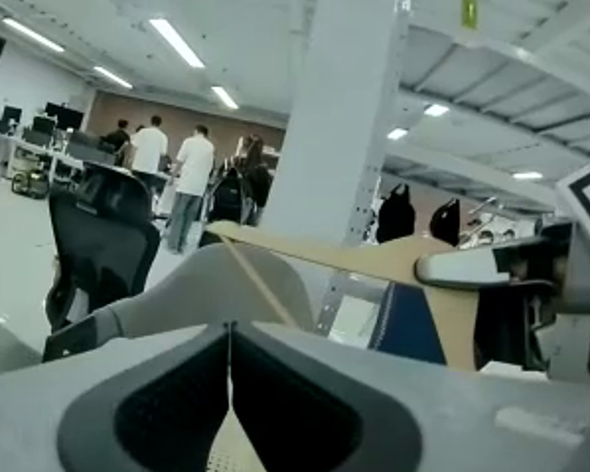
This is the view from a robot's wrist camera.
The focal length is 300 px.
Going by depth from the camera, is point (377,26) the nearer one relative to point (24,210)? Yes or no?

yes

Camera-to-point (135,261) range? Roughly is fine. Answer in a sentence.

Point (135,261) sits 3 ft from the camera.

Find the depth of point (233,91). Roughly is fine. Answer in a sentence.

Along the camera's viewing axis, point (233,91) is 13 ft out.

